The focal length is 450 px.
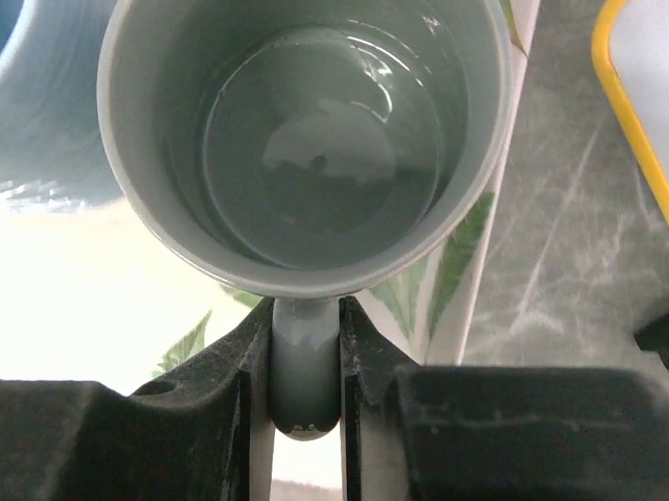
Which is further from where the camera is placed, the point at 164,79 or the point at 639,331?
the point at 639,331

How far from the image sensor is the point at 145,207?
0.097m

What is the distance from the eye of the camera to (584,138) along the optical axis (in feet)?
0.645

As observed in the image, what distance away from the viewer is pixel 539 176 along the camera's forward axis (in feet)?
0.644

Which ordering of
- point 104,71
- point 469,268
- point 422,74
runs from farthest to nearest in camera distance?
point 469,268 > point 422,74 > point 104,71

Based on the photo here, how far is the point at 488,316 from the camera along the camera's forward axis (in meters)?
0.197

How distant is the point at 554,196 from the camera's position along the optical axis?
0.197 meters

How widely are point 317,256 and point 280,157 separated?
1.28 inches

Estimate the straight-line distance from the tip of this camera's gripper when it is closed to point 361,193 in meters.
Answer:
0.040

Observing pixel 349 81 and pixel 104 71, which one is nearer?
pixel 104 71

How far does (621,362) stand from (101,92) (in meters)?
0.221

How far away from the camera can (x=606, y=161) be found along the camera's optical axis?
0.197 metres

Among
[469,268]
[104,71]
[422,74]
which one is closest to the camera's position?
[104,71]

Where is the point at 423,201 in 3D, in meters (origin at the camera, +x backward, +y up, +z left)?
(-0.134, 0.014, -0.026)

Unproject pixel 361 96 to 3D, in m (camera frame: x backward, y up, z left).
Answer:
(-0.135, 0.046, -0.008)

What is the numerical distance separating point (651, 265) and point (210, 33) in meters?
0.201

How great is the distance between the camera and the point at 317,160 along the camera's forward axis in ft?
0.454

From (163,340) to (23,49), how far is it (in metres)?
0.120

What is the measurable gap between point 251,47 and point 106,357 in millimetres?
135

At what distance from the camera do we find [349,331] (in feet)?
0.354

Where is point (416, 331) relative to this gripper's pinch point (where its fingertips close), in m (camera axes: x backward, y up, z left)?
(-0.041, -0.016, -0.041)

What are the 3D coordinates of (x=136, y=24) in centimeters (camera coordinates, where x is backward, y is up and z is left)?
(-9.8, 5.0, 4.4)

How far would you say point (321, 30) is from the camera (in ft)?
0.429

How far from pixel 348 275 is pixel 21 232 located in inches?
6.10

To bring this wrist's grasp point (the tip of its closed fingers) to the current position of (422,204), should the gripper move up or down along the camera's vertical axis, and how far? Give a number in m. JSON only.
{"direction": "up", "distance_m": 0.032}

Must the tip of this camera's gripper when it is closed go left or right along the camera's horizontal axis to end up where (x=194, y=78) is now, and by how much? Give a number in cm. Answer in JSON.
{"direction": "left", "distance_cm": 3.1}

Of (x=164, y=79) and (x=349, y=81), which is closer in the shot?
(x=164, y=79)
